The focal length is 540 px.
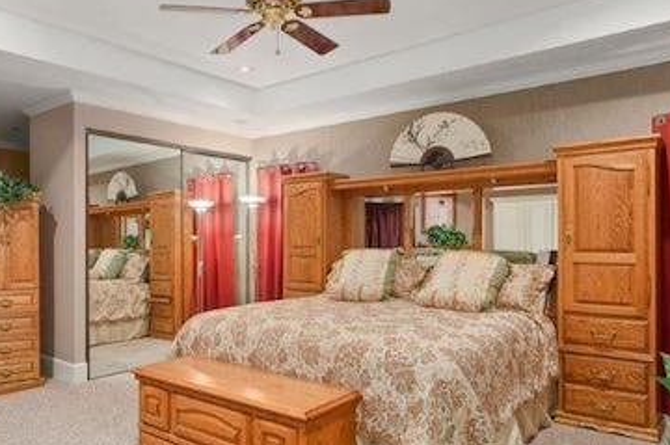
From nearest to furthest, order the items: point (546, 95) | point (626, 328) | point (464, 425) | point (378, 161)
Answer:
point (464, 425) → point (626, 328) → point (546, 95) → point (378, 161)

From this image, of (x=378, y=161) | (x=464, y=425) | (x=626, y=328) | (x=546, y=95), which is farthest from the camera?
(x=378, y=161)

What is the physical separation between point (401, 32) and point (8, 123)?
417 centimetres

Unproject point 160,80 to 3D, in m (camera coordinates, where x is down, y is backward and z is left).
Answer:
(-1.27, -4.63, 1.57)

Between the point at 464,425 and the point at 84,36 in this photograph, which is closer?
the point at 464,425

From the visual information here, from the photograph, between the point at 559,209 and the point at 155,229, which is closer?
the point at 559,209

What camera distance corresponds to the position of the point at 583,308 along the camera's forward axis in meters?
3.88

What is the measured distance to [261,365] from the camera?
2.97m

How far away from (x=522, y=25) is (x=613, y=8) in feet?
1.84

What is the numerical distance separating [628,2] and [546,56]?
0.57 m

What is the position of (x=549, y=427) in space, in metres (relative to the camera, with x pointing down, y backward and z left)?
(1.35, -3.82, -1.37)

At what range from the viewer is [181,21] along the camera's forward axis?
381 cm

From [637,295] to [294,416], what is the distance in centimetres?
253

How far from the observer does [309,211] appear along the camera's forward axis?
5206mm

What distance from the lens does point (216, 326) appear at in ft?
10.6

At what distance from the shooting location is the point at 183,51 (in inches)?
175

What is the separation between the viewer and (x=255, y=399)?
2447mm

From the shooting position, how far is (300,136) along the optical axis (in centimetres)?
601

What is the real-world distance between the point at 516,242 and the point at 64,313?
3795 millimetres

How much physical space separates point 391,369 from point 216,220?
141 inches

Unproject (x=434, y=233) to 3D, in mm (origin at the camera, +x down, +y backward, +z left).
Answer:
(96, -4802, -806)

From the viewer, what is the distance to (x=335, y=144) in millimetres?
5745

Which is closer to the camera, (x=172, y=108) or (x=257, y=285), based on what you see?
(x=172, y=108)
